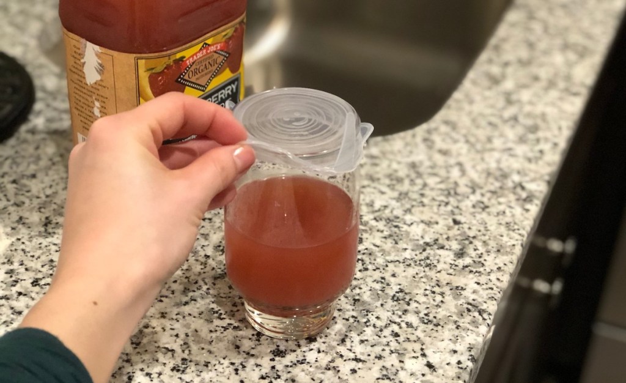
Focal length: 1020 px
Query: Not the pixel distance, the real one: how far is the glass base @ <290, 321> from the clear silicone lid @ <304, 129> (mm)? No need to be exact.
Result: 116 mm
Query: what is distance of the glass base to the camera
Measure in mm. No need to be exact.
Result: 605 mm
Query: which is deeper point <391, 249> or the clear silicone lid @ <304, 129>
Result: point <391, 249>
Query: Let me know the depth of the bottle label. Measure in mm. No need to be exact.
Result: 644 mm
